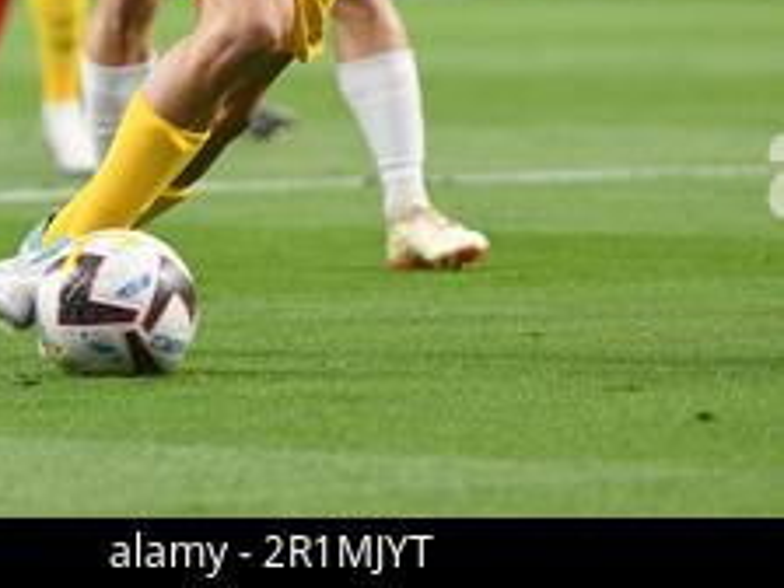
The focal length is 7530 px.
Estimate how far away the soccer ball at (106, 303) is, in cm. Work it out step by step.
Endpoints: (34, 305), (198, 305)
True span: about 31.7 cm
Span in pixels = 198 - 34 = 164 px
Distance from the camera = focal length * true span / span in pixels = 7530 * 31.7 / 164 = 1455.5 cm
